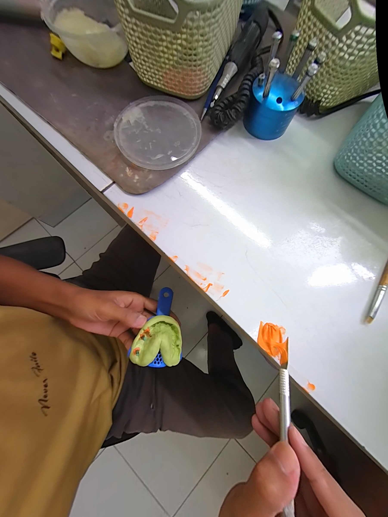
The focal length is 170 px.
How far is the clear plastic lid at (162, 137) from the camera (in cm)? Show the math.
Opposite edges: (113, 132), (201, 132)
Actual size ≈ 11.1 cm
Size in pixels = 201 - 113 = 88 px
Depth = focal length · actual size / size in pixels = 170 · 11.1 / 88 = 21.4 cm
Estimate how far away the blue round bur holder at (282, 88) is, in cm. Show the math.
Opposite edges: (313, 38), (255, 137)
Actual size ≈ 13.2 cm
Size in pixels = √((313 - 255)² + (137 - 38)²) = 115 px
Depth = focal length · actual size / size in pixels = 170 · 13.2 / 115 = 19.5 cm
